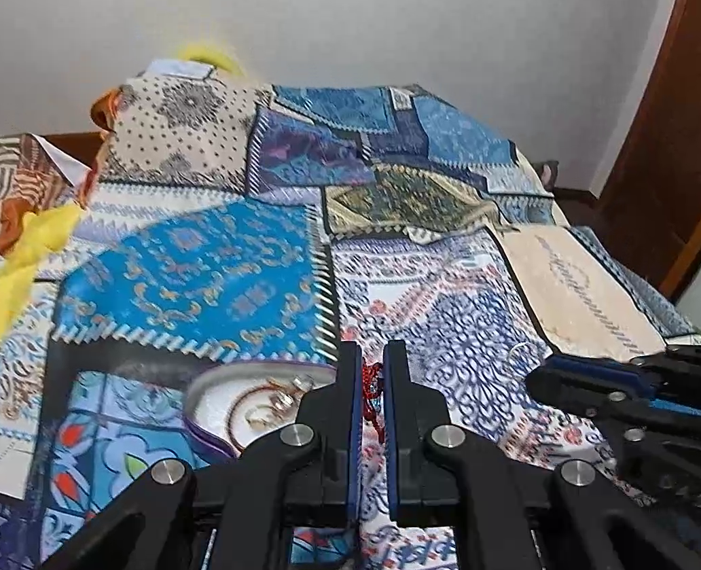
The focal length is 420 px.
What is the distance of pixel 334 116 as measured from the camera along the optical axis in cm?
76.3

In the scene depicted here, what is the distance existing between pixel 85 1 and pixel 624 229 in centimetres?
261.9

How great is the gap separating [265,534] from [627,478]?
0.389 feet

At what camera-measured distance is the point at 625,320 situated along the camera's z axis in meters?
0.353

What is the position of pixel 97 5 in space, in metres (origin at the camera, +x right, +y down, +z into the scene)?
(-0.878, -0.905, 0.975)

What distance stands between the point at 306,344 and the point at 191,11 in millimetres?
1338

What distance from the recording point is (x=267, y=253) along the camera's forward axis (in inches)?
14.86

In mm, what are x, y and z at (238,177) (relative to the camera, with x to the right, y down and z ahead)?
(-162, -150, 566)

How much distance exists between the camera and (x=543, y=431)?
0.231 m

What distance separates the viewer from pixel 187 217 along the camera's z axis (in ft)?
1.277

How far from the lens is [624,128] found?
5.927ft

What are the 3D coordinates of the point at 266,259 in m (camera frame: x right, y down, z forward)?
(-0.074, -0.022, 0.364)

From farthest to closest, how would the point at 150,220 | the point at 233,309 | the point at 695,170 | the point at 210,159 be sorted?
1. the point at 695,170
2. the point at 210,159
3. the point at 150,220
4. the point at 233,309

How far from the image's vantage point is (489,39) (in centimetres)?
141.0

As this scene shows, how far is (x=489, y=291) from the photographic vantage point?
32.4 cm

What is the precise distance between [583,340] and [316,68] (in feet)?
4.545

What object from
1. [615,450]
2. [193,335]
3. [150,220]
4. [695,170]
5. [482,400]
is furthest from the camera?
[695,170]

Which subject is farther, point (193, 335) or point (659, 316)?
point (659, 316)

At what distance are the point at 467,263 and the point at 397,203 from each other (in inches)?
7.15

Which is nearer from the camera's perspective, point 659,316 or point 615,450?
point 615,450

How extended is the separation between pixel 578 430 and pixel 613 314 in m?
0.191

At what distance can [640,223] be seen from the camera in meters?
1.728

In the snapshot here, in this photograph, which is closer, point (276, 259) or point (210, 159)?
point (276, 259)
